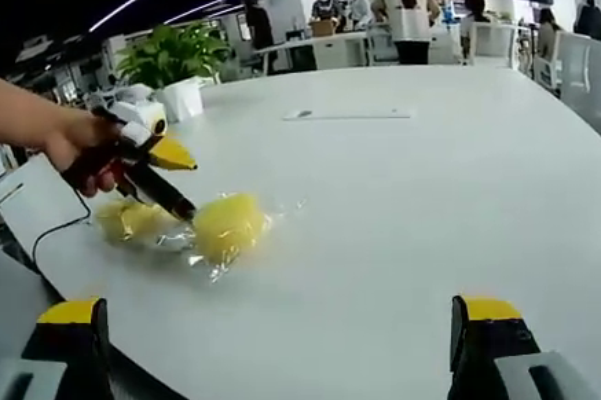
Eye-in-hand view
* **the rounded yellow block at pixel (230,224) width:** 81 mm
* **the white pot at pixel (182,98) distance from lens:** 864 mm
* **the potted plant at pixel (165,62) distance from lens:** 773 mm
